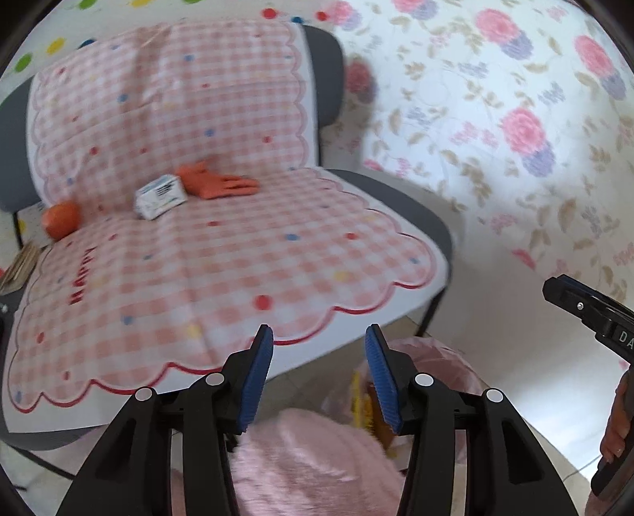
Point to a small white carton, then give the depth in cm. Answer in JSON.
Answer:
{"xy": [160, 197], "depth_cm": 29.2}

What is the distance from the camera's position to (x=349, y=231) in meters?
0.315

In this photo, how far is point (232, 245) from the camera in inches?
10.29

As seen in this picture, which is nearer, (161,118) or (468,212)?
(161,118)

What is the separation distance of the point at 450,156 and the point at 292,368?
22.83 inches

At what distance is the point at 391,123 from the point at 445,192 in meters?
0.238

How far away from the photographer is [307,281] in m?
0.237

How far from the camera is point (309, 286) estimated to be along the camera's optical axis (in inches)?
9.15

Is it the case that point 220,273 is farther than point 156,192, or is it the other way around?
point 156,192

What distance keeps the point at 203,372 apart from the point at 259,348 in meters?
0.109

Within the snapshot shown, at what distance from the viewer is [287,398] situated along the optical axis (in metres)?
0.559

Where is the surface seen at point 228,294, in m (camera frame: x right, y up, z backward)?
(-0.077, -0.032, -0.206)

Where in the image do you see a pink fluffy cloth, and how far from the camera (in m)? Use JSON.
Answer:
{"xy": [307, 471], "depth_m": 0.127}

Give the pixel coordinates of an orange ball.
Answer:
(62, 219)

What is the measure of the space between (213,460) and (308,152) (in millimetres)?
532

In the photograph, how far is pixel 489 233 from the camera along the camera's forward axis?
49.5 centimetres

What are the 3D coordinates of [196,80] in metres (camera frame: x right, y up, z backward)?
(-0.207, 0.309, -0.311)

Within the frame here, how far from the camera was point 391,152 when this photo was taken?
63.5 cm

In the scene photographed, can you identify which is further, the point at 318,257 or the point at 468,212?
the point at 468,212

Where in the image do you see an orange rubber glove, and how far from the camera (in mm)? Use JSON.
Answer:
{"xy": [219, 183], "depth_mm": 369}

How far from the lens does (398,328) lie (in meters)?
0.772

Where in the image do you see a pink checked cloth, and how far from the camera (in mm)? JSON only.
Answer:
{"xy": [235, 253], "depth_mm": 251}
